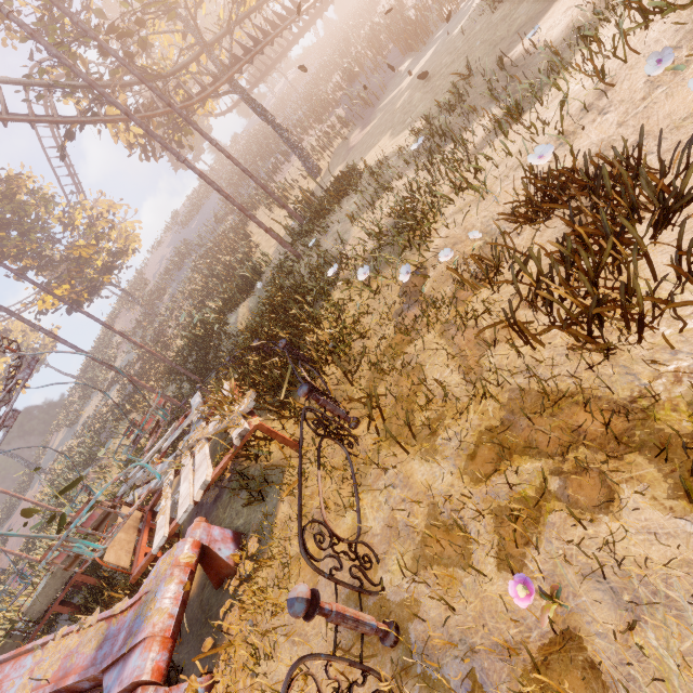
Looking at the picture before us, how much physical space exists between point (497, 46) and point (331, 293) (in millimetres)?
6781

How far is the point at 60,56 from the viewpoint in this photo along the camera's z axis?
24.9 ft

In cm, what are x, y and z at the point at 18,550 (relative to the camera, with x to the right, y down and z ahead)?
(-2580, 1608, 2730)

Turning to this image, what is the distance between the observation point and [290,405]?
16.5 feet

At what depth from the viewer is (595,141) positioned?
12.0 feet

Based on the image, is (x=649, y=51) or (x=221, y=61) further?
(x=221, y=61)

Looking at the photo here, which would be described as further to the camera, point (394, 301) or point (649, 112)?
point (394, 301)

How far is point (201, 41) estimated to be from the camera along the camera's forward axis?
1761 centimetres

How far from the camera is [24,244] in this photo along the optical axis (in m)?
28.0

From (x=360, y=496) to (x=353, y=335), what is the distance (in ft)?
8.70

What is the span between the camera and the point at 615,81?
356 centimetres

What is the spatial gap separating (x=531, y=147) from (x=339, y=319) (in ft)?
11.3

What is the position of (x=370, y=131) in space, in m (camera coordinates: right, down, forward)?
(1.13, -9.98, 16.09)

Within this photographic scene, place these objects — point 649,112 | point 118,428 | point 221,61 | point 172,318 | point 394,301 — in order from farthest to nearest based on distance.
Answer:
1. point 172,318
2. point 118,428
3. point 221,61
4. point 394,301
5. point 649,112

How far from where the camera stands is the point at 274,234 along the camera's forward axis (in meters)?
9.77

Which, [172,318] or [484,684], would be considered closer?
[484,684]

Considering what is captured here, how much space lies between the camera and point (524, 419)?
2340 millimetres

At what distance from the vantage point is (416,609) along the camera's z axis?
7.06 ft

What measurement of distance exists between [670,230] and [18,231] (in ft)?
125

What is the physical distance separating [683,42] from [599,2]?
3.32 metres

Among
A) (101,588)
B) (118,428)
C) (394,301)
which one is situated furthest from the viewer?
(118,428)

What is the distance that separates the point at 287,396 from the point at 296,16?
24.2m

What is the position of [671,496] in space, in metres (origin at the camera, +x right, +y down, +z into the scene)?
(1.46, 0.67, 1.56)
